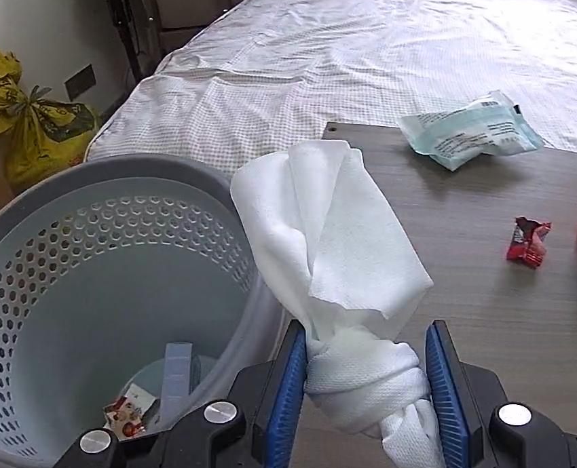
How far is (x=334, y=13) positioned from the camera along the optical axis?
2.903 feet

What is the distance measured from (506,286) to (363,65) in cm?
53.7

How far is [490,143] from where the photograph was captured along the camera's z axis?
0.296 m

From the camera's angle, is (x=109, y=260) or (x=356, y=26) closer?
(x=109, y=260)

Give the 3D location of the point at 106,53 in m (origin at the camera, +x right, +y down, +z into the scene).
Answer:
(-0.807, -0.757, 1.552)

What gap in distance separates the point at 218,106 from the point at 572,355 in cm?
55.3

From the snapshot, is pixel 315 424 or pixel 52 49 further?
pixel 52 49

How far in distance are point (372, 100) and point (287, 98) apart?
0.408 ft

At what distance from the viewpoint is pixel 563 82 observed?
60.6cm

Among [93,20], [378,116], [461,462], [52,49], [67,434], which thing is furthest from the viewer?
[93,20]

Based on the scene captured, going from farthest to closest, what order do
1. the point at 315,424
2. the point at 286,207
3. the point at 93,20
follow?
1. the point at 93,20
2. the point at 315,424
3. the point at 286,207

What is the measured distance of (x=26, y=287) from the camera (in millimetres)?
324

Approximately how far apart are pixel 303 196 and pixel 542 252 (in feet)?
0.616

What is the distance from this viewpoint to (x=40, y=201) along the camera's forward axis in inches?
12.44

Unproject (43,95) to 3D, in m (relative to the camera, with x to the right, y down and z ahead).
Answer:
(-0.817, -0.437, 1.136)

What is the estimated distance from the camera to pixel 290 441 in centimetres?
8.6

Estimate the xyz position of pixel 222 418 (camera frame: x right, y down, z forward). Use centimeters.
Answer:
(-1.4, 3.6, 7.7)

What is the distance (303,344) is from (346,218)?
1.62 inches

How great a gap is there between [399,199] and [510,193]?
0.293ft

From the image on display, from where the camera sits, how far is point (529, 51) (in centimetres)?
70.5

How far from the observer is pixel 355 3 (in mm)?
934

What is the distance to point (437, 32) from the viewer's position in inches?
30.22

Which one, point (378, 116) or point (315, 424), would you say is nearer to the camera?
point (315, 424)
